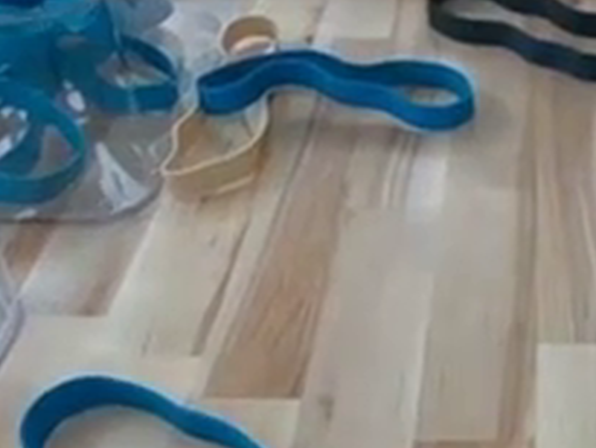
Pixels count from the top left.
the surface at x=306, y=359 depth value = 36.9 cm.
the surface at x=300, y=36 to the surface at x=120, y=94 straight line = 12.1 cm.
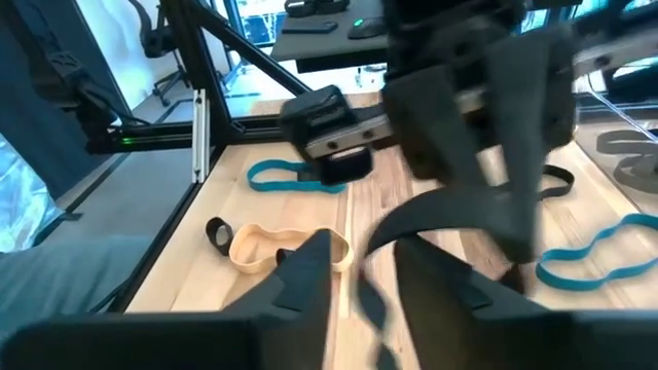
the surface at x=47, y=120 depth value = 181.8 cm.
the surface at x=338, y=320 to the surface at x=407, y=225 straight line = 23.8 cm.
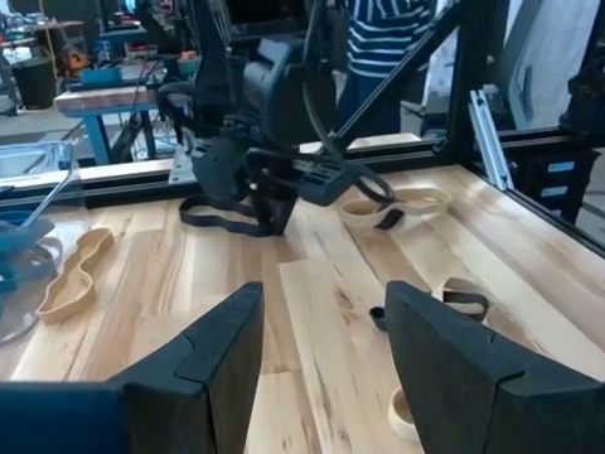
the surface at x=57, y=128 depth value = 417.5 cm.
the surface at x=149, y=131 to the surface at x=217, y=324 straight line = 285.1 cm.
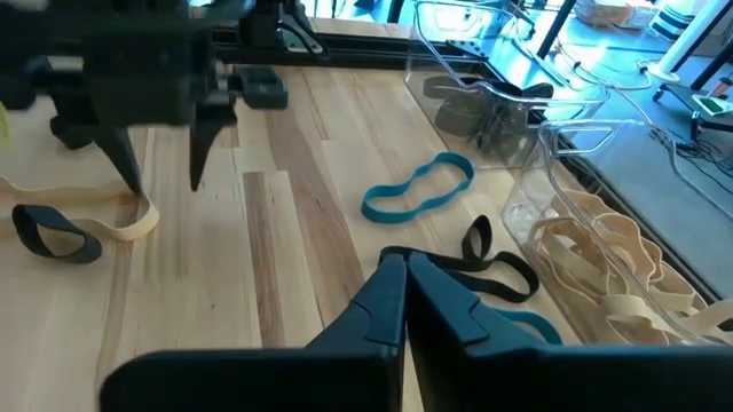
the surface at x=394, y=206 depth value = 37.7 cm.
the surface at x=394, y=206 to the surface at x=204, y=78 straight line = 21.5 cm.
